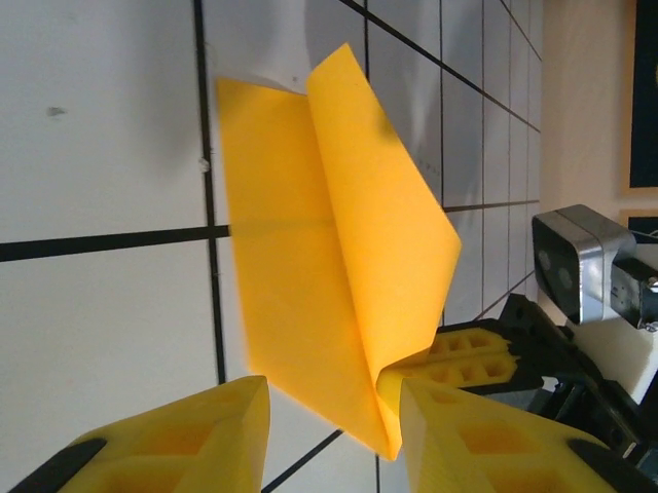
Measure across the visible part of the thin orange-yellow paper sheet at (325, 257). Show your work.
Real span ≈ 8.2 cm
Edge pixels: (238, 269), (457, 240)
Apparent span = √((457 - 238)² + (269 - 240)²) = 221 px
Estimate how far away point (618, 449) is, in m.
0.16
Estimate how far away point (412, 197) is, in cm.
14.9
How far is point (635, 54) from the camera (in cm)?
56.1
